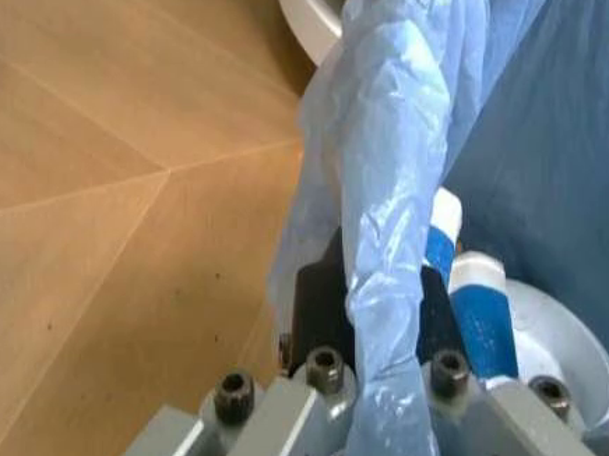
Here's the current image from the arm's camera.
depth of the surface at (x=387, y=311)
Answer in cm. 9.3 centimetres.
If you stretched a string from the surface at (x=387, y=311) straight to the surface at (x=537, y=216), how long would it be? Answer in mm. 173 millimetres.
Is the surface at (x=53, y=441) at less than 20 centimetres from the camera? No.
